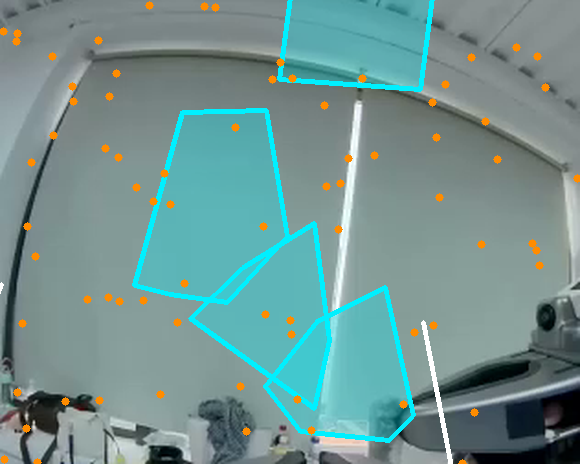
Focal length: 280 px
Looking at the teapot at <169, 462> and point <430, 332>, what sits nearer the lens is the teapot at <169, 462>.
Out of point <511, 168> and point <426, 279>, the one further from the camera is point <511, 168>.
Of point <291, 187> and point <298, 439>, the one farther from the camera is point <291, 187>.
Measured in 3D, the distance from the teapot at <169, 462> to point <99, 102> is 194 centimeters.
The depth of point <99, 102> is 156 centimeters.
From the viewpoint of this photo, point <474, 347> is 120 centimeters away.
